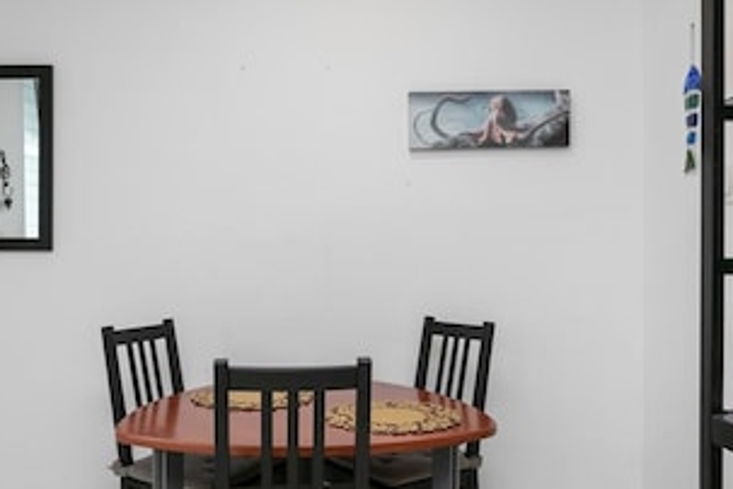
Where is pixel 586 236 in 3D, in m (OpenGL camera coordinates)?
(0.95, 0.03, -3.41)

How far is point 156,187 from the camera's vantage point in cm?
331

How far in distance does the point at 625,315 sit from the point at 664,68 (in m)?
1.04

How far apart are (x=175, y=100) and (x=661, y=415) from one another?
242cm

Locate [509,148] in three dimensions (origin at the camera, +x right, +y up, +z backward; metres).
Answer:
(0.61, 0.41, -3.38)

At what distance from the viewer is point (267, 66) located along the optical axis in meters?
3.34

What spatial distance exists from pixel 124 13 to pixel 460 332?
196 cm

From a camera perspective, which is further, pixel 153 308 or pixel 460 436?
pixel 153 308

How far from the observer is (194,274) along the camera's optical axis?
131 inches

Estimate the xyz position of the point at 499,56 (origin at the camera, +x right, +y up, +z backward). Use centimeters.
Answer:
(57, 81, -339)

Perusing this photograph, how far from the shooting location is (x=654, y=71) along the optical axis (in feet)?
10.8

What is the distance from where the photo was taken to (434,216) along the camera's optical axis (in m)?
3.37

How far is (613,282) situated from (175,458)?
207 cm

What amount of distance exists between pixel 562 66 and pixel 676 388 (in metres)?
1.42

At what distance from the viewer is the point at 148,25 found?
3316 millimetres

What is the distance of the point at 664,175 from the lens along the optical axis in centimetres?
321

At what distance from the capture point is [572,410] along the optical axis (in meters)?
3.40

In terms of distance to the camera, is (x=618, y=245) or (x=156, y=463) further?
(x=618, y=245)

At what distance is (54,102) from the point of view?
3.26 m

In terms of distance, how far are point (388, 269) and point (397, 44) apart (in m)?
0.97

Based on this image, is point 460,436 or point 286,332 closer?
point 460,436
